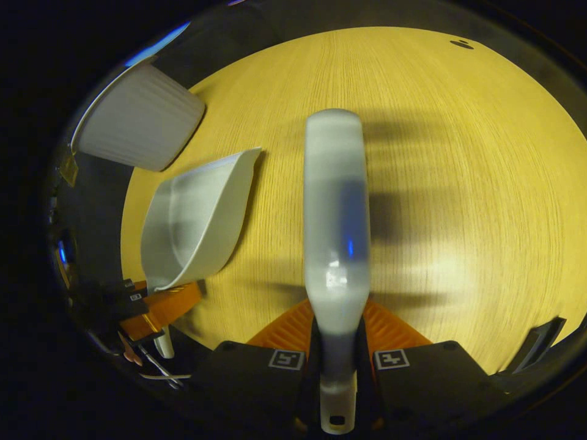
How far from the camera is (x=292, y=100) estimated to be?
19.2 centimetres

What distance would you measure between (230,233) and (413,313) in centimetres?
16.3

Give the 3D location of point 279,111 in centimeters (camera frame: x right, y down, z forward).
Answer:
(-2.3, -14.3, 19.7)

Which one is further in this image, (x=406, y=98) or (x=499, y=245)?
(x=406, y=98)

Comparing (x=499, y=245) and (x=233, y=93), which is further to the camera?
(x=233, y=93)

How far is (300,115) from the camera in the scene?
0.596ft

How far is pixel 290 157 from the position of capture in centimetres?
17.7

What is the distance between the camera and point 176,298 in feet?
0.544

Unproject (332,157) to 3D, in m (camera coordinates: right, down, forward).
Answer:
(0.019, -0.036, 0.093)

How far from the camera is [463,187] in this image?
0.106m

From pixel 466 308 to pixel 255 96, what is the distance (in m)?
0.366

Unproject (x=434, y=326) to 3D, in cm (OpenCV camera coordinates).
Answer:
(10.4, 9.6, 10.0)

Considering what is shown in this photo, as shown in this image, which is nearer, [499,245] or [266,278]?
[499,245]

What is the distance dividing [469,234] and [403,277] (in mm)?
65

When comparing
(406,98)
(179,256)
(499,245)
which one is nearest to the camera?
(499,245)

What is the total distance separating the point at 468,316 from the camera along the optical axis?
88mm

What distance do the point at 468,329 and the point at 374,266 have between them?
10.9 cm

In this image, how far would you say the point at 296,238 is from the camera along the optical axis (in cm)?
16.2

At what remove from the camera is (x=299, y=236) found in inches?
6.33

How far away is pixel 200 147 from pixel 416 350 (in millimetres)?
335

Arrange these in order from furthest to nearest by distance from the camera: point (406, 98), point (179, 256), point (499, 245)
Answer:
1. point (179, 256)
2. point (406, 98)
3. point (499, 245)

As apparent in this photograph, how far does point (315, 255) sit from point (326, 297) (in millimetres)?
24

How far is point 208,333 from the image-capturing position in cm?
20.3
